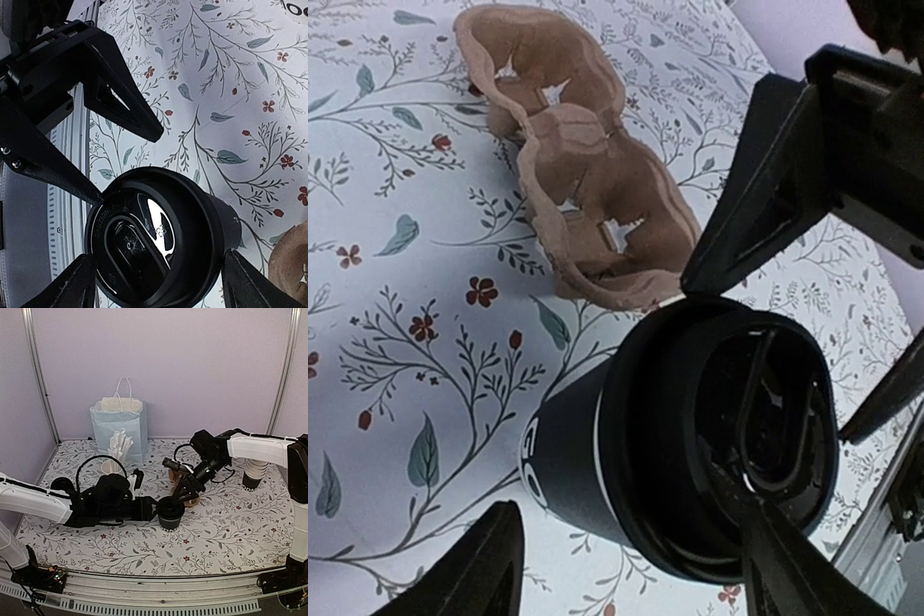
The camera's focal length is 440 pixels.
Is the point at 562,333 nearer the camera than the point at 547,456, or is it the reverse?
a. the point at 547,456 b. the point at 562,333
a
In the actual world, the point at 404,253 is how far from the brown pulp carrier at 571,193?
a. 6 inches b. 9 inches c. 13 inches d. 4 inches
d
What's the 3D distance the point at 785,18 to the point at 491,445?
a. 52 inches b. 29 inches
b
